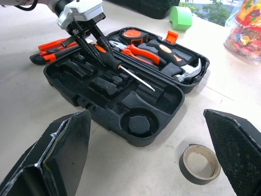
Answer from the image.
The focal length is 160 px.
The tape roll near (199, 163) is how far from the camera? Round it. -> 0.22 meters.
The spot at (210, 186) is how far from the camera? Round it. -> 0.20 meters.
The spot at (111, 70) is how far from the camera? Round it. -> 0.31 meters.
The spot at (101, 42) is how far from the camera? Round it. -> 0.32 meters.
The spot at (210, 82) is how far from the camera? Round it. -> 0.33 meters.
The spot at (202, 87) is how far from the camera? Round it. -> 0.32 meters.
